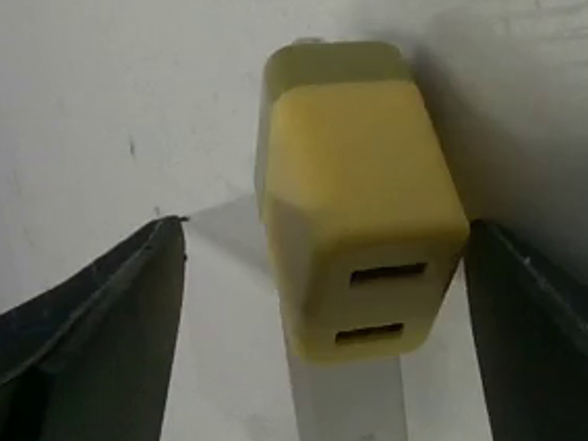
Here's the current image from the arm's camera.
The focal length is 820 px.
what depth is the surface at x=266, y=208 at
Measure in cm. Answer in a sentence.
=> From where the picture was taken, the surface at x=266, y=208 is about 14.7 centimeters away.
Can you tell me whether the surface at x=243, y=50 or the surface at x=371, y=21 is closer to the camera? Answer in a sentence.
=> Of the surface at x=243, y=50 and the surface at x=371, y=21, the shallower in depth is the surface at x=371, y=21.
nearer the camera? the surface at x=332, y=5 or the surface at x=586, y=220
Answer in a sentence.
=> In the depth comparison of the surface at x=332, y=5 and the surface at x=586, y=220, the closer one is the surface at x=586, y=220.
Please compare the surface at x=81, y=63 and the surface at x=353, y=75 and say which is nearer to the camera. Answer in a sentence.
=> For the surface at x=81, y=63 versus the surface at x=353, y=75, closer to the camera is the surface at x=353, y=75.
